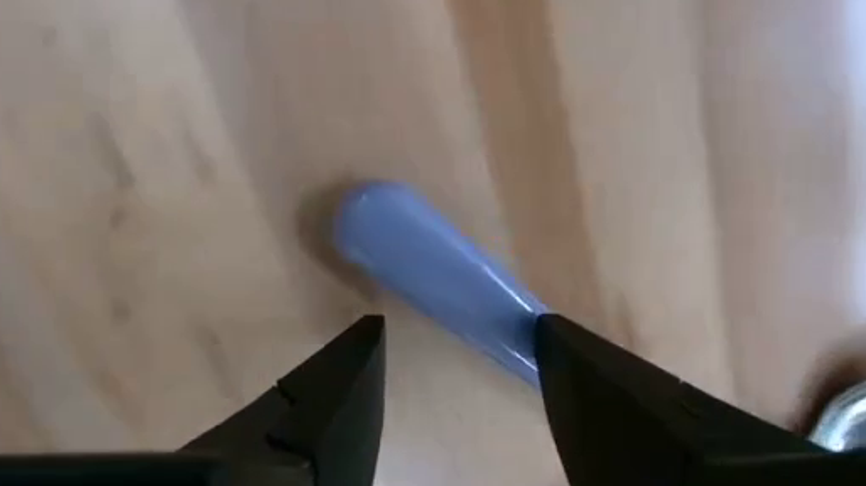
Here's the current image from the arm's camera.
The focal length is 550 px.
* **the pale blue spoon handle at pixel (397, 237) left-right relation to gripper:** left
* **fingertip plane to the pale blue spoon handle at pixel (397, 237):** 0.3 in
